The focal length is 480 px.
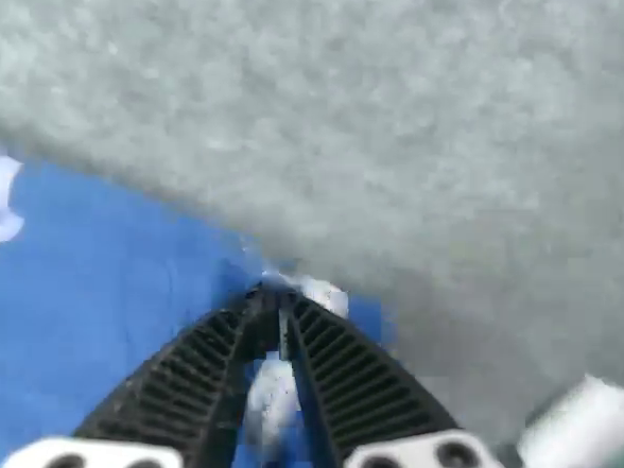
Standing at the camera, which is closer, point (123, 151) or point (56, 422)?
point (123, 151)

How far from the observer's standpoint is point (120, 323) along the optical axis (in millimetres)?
127

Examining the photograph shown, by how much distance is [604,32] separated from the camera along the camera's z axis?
105mm

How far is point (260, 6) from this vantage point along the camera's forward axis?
10.2cm

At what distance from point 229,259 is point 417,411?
0.190 feet

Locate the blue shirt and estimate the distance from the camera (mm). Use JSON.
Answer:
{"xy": [90, 294], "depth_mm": 124}

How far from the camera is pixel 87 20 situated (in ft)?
0.34

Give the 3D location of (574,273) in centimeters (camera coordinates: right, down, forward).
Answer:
(6.7, 1.0, 12.5)

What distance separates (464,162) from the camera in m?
0.12

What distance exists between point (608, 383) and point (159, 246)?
125 millimetres

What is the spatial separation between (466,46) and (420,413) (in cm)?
7.7

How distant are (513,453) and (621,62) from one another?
11.0cm

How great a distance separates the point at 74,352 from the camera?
0.13m

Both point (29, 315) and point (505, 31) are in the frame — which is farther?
point (29, 315)

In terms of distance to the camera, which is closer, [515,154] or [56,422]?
[515,154]

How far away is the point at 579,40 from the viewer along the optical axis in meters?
0.11

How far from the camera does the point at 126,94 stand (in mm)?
108

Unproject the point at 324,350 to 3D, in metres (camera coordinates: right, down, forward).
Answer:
(0.003, 0.025, 0.105)
